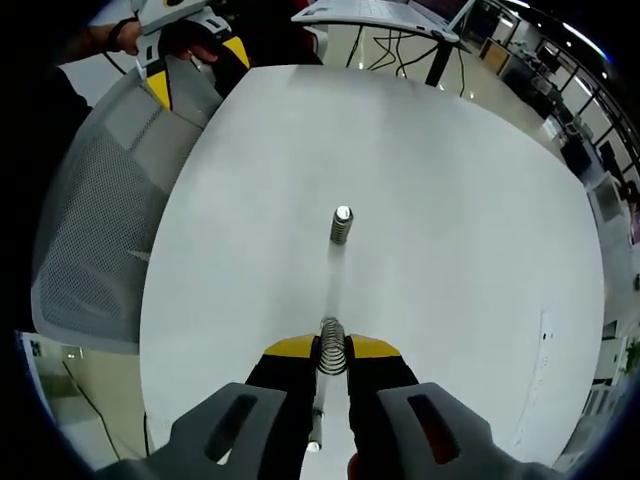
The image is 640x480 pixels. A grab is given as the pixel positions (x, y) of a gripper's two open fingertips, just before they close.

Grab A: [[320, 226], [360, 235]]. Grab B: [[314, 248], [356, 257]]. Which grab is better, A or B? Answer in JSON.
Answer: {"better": "A", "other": "slips"}

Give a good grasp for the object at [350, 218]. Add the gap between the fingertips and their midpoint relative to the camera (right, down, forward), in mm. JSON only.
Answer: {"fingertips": [[320, 224], [361, 233]], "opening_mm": 36, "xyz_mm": [12, -14, 185]}

